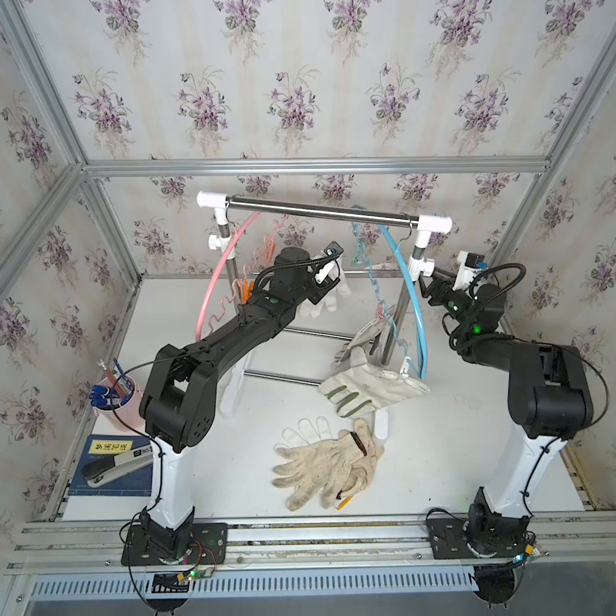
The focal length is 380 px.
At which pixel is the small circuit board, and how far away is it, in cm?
(179, 583), 73.2 cm
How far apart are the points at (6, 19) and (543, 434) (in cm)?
118.9
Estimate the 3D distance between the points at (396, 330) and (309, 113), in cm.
56.2
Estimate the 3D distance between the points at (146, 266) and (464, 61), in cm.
104.9
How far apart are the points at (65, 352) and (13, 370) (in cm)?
18.0
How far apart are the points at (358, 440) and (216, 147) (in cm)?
80.1
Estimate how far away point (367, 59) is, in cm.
82.1
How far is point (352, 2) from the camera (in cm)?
74.6
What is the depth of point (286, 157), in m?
0.988
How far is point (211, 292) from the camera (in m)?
0.686
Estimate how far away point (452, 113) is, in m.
0.909
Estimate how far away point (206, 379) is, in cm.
50.8
